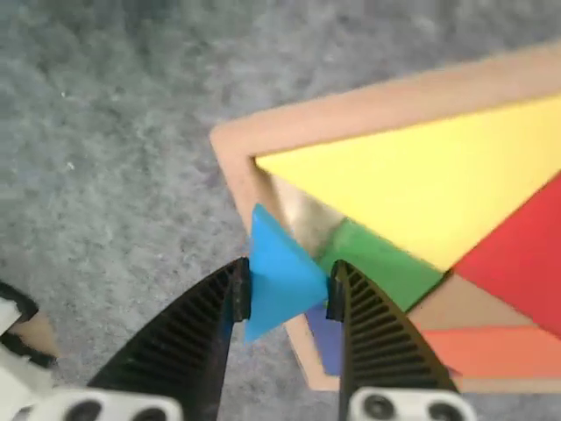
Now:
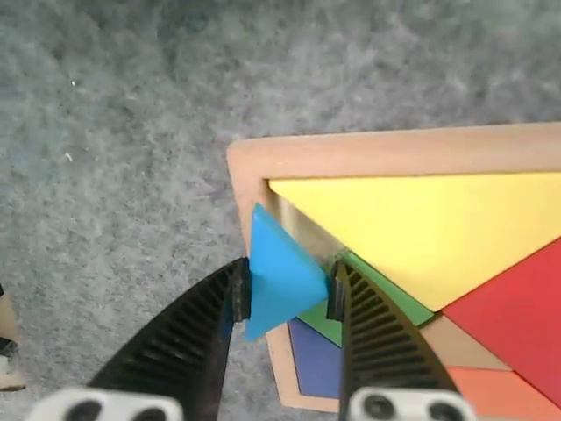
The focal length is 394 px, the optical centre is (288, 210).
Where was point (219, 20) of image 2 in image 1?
[180, 4]
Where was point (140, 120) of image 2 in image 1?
[128, 119]
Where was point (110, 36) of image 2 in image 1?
[83, 39]
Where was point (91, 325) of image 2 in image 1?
[121, 330]
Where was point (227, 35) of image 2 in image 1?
[191, 18]
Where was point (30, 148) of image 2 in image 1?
[36, 164]
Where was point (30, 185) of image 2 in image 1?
[43, 200]
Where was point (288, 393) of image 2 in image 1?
[316, 375]
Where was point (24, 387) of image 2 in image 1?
hidden
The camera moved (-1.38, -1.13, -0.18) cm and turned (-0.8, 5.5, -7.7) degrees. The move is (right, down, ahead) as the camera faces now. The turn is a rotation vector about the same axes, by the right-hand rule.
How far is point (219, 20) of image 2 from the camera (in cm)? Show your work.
Same point in image 1: (180, 4)
Lens distortion: small
Corrected for the turn = (180, 4) rotated by (0.8, -5.5, 7.7) degrees = (168, -25)
Parallax in x = 168 - 219 = -51 px
Pixels from centre = 168 - 288 = -120 px
Depth = (focal length × move right - pixels from centre × move ahead) / parallax = (394 × (-1.38) - (-120) × (-0.18)) / (-51) = (-543.72 - 21.6) / (-51) = -565.32 / (-51) = 11.1 cm
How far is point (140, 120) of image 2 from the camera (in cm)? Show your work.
Same point in image 1: (128, 119)
Lens distortion: small
Corrected for the turn = (128, 119) rotated by (0.8, -5.5, 7.7) degrees = (96, 85)
Parallax in x = 96 - 140 = -44 px
Pixels from centre = 96 - 288 = -192 px
Depth = (focal length × move right - pixels from centre × move ahead) / parallax = (394 × (-1.38) - (-192) × (-0.18)) / (-44) = (-543.72 - 34.56) / (-44) = -578.28 / (-44) = 13.1 cm
